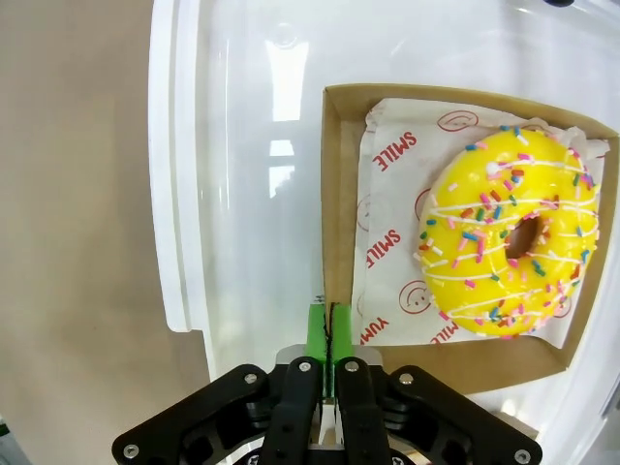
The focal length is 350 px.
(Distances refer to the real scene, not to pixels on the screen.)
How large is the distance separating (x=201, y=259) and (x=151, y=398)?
0.12 m

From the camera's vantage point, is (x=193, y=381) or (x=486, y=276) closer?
(x=486, y=276)

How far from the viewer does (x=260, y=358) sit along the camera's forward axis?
17.3 cm

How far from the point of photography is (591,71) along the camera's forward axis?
129 millimetres

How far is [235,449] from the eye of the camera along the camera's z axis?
0.10m

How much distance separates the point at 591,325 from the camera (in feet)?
0.57

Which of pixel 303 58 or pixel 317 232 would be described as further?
pixel 317 232

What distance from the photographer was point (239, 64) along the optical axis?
0.426ft

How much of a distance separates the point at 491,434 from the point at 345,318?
0.07 meters

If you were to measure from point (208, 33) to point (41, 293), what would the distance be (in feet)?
0.59

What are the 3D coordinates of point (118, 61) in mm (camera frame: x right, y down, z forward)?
(-92, -86, 136)

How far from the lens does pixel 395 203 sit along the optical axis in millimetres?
150

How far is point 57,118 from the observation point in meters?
0.14

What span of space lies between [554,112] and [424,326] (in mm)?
119

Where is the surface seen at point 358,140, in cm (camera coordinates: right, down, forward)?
(2.0, -4.1, 14.2)

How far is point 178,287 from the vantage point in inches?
5.55

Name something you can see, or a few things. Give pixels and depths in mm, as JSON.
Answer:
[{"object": "open cardboard box", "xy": [334, 174], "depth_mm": 141}]

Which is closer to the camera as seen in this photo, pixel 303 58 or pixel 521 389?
pixel 303 58
